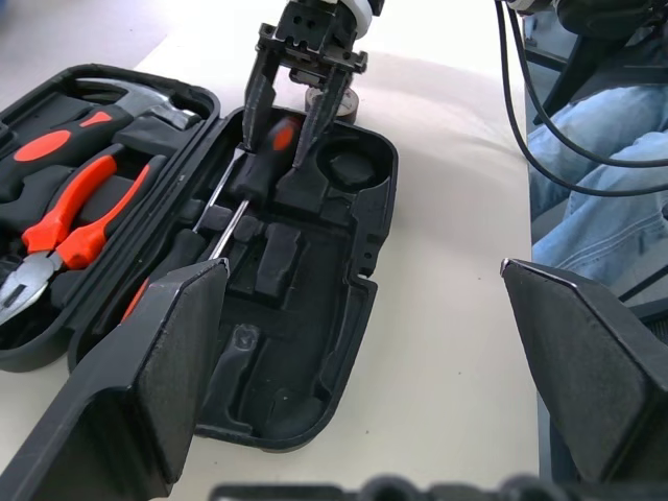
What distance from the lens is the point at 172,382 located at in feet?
0.226

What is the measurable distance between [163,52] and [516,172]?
36.5cm

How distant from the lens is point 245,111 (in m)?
0.290

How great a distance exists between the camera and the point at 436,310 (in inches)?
10.59

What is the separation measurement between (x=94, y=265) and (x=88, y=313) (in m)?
0.031

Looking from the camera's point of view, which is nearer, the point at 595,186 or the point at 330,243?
the point at 330,243

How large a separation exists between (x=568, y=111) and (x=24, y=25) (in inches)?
40.41

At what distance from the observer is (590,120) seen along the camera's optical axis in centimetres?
88.7

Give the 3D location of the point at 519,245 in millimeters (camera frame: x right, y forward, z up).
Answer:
(142, 311, 5)

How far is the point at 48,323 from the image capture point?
220 millimetres

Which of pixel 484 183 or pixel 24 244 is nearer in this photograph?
pixel 24 244

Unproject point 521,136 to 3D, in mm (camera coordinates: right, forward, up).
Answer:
(179, 386, 110)

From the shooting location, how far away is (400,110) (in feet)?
1.307

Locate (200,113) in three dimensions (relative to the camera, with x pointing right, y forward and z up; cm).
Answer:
(-10.8, 34.1, 11.6)

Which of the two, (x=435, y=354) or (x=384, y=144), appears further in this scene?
(x=384, y=144)

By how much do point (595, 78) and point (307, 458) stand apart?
3.652 feet

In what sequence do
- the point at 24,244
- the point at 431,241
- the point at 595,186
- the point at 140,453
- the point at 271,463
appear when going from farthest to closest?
the point at 595,186 > the point at 431,241 > the point at 24,244 > the point at 271,463 > the point at 140,453

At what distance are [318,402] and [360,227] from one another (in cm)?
11.6

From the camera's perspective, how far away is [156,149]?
0.982 feet

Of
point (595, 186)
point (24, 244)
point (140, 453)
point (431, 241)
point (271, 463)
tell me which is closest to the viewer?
point (140, 453)

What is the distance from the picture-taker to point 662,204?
0.733 meters

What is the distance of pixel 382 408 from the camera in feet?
0.750

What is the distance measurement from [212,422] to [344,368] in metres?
0.068
